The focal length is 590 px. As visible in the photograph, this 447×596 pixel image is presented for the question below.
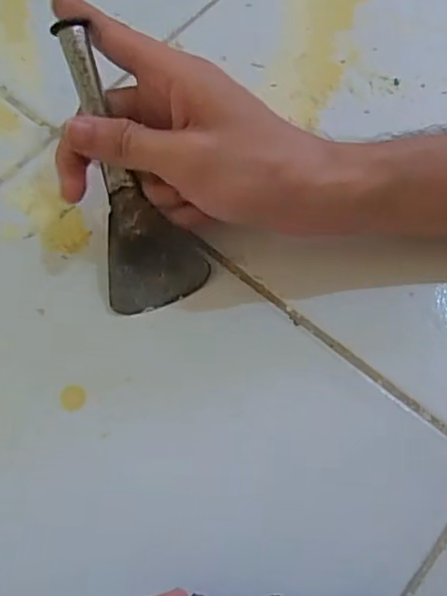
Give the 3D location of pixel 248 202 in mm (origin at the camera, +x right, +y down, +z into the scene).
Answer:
(11, -43, 261)

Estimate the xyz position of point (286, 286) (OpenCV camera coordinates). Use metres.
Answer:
(0.033, -0.007, 0.311)

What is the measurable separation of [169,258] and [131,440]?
0.090 m

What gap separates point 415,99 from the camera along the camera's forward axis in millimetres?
345

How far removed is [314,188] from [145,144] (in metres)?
0.078

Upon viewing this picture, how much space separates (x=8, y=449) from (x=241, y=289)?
135mm

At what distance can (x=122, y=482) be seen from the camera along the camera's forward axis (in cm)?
28.6

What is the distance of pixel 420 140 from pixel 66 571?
251mm

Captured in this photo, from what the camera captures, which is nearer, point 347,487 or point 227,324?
point 347,487

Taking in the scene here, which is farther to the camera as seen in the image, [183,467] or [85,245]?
[85,245]

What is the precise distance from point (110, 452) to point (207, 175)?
138 millimetres

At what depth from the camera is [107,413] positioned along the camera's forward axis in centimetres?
29.5

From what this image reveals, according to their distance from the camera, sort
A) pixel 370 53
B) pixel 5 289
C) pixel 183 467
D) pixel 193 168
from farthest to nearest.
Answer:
pixel 370 53 > pixel 5 289 > pixel 183 467 > pixel 193 168

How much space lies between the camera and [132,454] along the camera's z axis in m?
0.289

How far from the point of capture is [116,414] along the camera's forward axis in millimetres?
294

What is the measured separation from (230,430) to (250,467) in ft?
0.064

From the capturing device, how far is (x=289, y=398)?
0.291 metres

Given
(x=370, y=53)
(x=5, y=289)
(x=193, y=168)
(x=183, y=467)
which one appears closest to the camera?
(x=193, y=168)

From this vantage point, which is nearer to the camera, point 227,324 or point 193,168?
point 193,168

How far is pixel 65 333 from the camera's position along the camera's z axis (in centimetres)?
31.1

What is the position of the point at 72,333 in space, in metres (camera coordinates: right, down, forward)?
(-0.076, 0.017, 0.310)

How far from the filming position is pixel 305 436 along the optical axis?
11.24 inches

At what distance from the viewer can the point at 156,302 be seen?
0.309 meters
